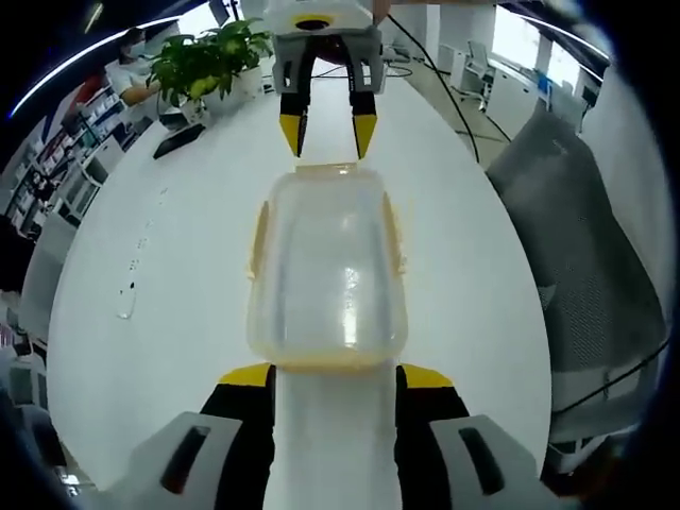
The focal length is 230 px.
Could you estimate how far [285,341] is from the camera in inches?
7.75

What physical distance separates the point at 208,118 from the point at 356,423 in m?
0.779

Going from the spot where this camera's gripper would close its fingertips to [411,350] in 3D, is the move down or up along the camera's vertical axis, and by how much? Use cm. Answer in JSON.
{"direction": "down", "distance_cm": 3.0}

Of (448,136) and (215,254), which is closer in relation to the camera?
(215,254)

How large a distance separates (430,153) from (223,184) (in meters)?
0.349

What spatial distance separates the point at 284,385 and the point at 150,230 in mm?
351

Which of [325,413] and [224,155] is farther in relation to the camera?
[224,155]

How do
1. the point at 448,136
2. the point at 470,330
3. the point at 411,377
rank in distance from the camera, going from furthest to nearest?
the point at 448,136 > the point at 470,330 > the point at 411,377

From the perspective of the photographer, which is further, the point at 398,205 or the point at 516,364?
the point at 398,205

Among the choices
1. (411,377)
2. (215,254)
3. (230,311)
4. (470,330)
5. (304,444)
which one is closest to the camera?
(411,377)

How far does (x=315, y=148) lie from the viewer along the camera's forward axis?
0.342 m

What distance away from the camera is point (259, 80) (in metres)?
0.458

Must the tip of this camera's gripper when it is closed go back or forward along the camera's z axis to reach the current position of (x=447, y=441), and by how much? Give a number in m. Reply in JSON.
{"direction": "back", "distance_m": 0.081}

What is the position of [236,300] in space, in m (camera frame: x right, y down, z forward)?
(-0.109, 0.040, 0.226)

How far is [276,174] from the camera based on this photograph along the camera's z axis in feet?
1.038

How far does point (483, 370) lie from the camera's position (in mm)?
171

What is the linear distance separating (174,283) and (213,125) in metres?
0.475

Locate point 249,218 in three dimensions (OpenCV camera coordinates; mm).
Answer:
(-116, -60, 279)

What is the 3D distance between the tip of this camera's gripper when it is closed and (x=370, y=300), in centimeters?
9.4

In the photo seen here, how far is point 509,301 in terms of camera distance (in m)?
0.200

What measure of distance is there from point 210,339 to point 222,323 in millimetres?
23

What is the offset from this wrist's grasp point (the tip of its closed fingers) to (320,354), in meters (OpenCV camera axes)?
(-0.012, 0.031, 0.065)

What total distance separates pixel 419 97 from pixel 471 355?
616mm

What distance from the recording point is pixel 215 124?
463 mm

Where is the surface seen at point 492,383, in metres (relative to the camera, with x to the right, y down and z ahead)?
(0.158, 0.121, 0.163)

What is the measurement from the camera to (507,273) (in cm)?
21.6

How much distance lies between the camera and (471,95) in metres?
2.120
